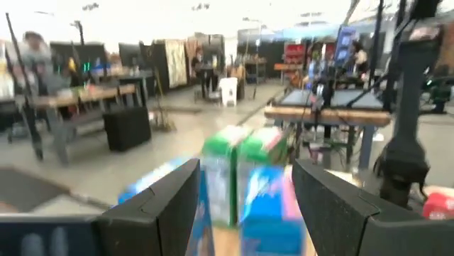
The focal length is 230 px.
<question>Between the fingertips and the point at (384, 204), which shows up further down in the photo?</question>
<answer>In the photo, the point at (384, 204) appears further down.</answer>
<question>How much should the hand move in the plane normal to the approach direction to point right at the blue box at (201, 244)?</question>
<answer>Move the gripper 3.7cm left and 12.6cm down.</answer>
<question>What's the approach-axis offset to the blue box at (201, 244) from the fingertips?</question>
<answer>7.5cm in the pointing direction.</answer>
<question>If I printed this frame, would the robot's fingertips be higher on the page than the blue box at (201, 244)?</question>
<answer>Yes.</answer>
